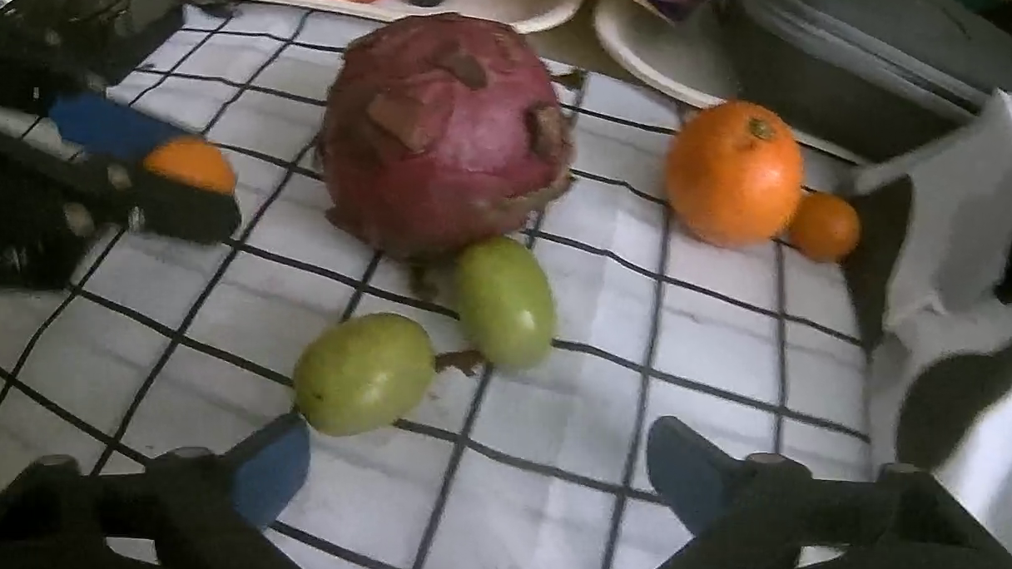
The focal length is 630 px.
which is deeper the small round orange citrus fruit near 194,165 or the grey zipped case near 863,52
grey zipped case
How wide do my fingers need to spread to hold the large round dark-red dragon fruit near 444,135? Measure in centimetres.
7.6
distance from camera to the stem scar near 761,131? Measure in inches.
7.5
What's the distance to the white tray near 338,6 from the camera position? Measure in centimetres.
27.2
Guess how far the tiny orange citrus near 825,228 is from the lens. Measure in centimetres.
21.2
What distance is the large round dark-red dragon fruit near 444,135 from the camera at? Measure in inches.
6.1
